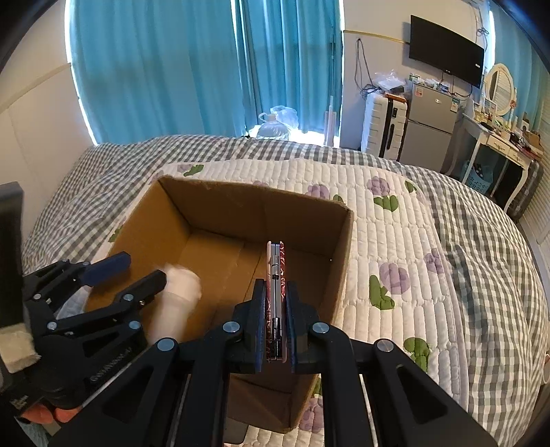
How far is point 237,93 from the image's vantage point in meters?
1.630

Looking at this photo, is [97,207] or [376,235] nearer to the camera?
[376,235]

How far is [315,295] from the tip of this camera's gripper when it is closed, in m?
0.124

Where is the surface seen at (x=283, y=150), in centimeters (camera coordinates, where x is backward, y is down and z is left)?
(-40.3, -16.1, -1.9)

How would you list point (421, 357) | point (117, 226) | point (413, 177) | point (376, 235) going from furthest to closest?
point (413, 177)
point (117, 226)
point (376, 235)
point (421, 357)

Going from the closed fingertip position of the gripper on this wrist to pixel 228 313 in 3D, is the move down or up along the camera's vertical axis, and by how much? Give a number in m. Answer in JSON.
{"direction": "down", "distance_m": 0.061}

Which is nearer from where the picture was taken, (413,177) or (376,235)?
(376,235)

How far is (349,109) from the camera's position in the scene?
158.6 cm

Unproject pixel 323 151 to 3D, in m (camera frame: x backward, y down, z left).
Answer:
(-0.398, -0.161, -0.100)

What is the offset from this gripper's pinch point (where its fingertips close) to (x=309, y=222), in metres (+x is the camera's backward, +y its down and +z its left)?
(-0.076, -0.045, -0.033)

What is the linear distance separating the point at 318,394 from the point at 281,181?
312 millimetres

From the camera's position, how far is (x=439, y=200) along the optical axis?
11.58 inches

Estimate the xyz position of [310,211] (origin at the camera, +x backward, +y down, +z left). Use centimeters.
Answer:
(-19.1, -1.8, -3.3)

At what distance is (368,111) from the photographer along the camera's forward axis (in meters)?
1.340

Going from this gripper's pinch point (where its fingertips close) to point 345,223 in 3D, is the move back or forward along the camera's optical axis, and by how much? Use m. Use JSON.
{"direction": "forward", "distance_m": 0.048}

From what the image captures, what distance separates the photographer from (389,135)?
4.159 ft

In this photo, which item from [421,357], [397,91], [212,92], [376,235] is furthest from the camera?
[212,92]

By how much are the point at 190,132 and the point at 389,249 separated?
1.416 metres

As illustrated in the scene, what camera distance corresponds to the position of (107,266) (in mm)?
143

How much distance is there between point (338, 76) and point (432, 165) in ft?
3.627

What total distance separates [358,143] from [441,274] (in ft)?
6.247

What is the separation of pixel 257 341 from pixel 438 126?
176.6cm

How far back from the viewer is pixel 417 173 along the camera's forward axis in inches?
13.85

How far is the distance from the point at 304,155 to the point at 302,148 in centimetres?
3.0

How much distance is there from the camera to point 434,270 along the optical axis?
0.703ft

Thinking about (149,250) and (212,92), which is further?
(212,92)

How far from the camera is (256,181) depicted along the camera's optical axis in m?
0.354
